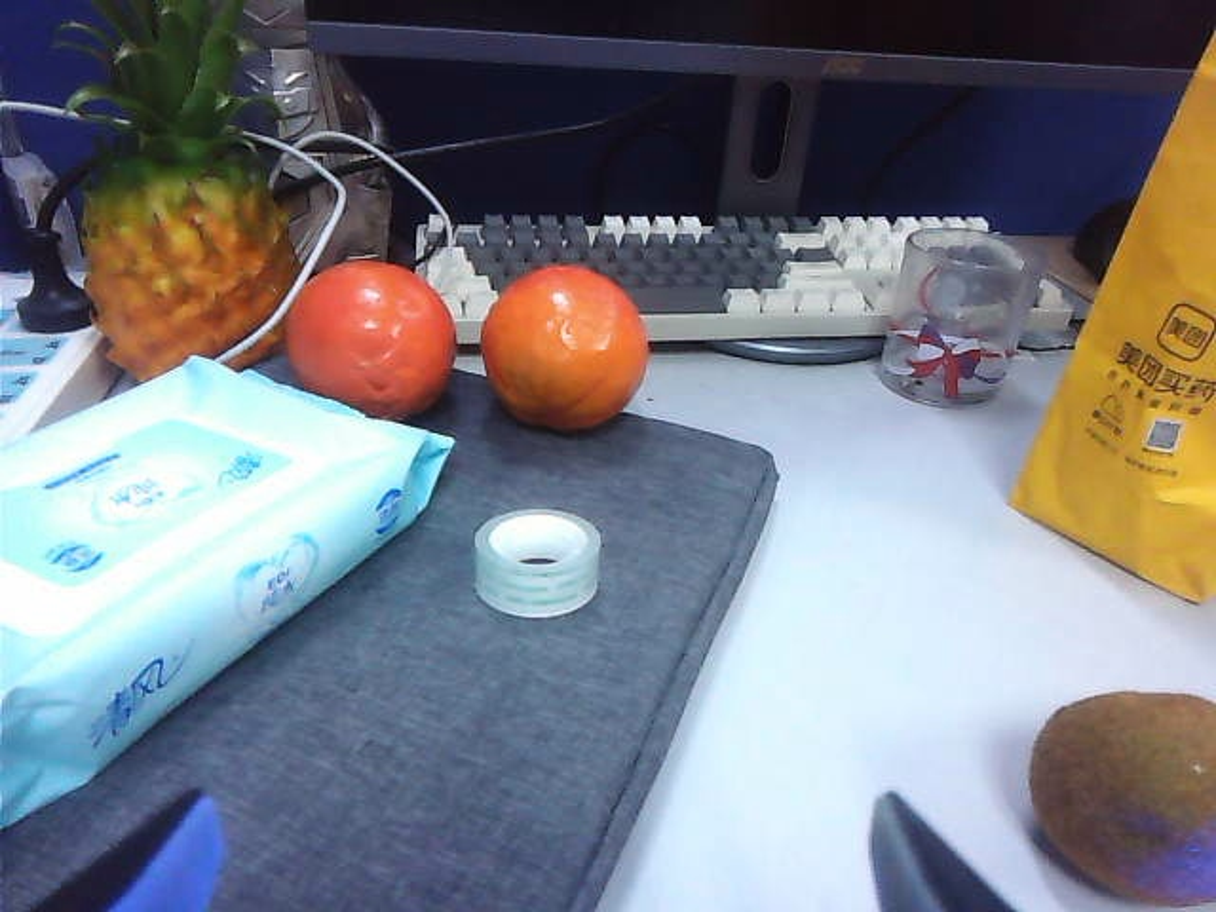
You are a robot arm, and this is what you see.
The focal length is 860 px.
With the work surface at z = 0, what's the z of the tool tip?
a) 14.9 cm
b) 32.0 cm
a) 14.9 cm
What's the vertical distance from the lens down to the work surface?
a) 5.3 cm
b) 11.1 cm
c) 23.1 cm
c) 23.1 cm
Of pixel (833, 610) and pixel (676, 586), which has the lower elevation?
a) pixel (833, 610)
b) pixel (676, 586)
a) pixel (833, 610)
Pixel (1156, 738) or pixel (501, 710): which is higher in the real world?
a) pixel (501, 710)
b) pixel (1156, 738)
b) pixel (1156, 738)
